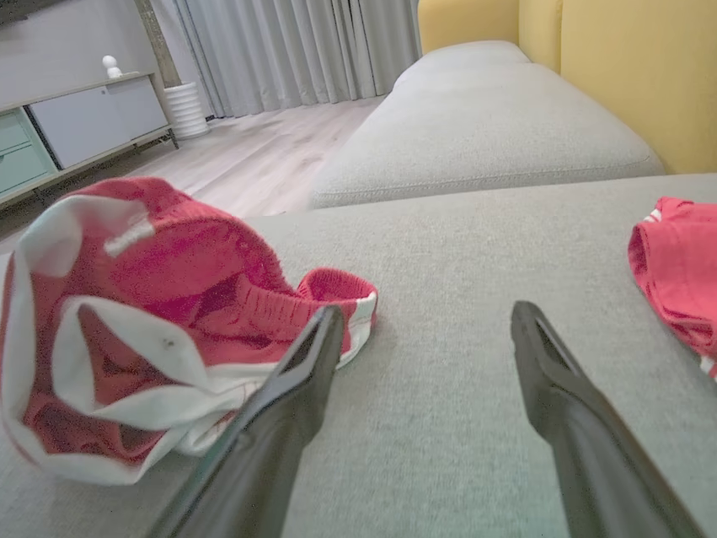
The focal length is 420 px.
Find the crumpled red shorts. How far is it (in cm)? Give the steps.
Location: (158, 284)
Endpoints: (96, 483), (230, 214)
Apparent span = sqrt((230 - 96)^2 + (483 - 214)^2) = 301 px
Actual span ≈ 12.7 cm
Depth = focal length * actual span / apparent span = 420 * 12.7 / 301 = 17.7 cm
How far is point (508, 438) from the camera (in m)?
0.18
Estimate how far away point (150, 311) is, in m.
0.19
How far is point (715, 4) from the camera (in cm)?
48.9
